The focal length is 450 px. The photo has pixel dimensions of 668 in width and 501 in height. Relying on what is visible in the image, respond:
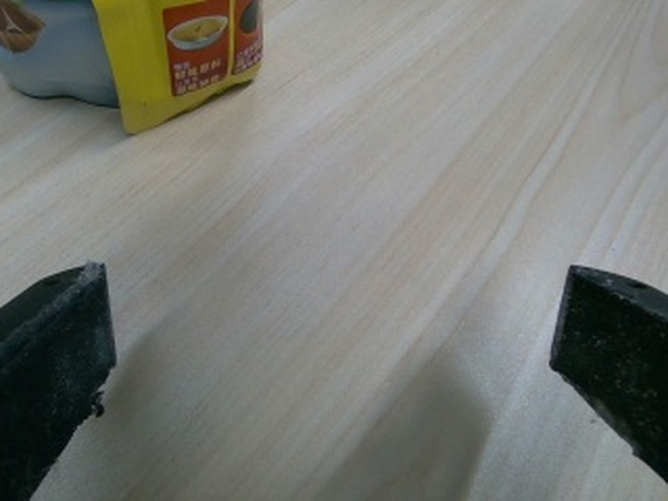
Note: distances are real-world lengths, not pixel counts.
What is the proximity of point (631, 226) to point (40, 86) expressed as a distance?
0.180 meters

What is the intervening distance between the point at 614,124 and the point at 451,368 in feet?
0.375

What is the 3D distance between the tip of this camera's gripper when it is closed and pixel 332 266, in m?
0.009

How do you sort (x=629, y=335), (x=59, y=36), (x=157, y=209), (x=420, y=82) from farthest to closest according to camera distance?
1. (x=420, y=82)
2. (x=157, y=209)
3. (x=59, y=36)
4. (x=629, y=335)

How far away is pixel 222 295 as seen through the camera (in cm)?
11.3

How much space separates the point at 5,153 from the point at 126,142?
3.3 centimetres

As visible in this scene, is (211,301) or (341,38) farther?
(341,38)

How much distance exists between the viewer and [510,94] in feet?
0.544

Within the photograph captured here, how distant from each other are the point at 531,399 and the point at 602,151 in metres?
0.093

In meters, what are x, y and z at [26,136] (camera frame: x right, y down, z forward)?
(-0.089, -0.033, 0.122)

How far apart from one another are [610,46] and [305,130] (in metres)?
0.134

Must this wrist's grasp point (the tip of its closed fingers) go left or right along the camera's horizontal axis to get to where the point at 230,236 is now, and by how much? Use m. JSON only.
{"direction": "left", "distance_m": 0.027}

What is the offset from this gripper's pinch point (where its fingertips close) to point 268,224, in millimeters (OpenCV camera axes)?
(-17, -15, 10)

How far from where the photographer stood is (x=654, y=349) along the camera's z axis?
0.222 feet

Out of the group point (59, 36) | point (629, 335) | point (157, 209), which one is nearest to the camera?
point (629, 335)

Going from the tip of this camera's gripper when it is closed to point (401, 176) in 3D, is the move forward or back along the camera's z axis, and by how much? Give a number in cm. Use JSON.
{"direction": "forward", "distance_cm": 2.7}

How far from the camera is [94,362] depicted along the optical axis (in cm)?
7.7

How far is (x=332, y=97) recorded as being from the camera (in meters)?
0.151

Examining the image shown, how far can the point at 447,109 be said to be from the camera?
157mm

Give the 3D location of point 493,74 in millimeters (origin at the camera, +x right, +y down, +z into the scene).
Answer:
(57, -64, 170)

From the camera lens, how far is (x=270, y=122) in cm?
14.1

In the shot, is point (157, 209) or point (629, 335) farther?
point (157, 209)

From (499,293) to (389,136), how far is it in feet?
0.192

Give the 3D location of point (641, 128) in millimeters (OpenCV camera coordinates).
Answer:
(108, -43, 170)

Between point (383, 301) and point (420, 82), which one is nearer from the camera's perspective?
point (383, 301)

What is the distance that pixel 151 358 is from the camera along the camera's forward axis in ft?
0.336

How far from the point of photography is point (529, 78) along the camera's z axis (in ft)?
0.564
